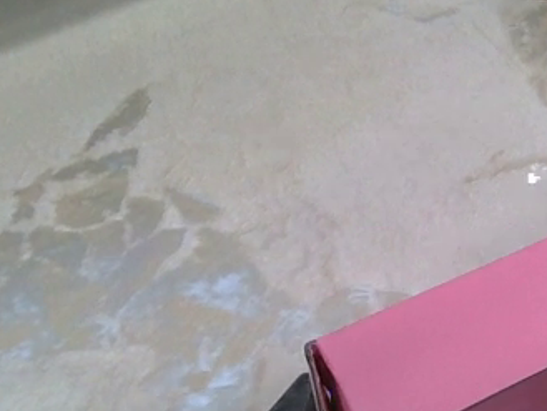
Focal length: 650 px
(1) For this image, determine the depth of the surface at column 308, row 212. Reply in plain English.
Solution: Close to 234 mm.
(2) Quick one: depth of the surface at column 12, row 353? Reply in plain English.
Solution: The depth is 230 mm.
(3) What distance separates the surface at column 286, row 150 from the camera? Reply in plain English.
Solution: The camera is 250 mm from the surface at column 286, row 150.
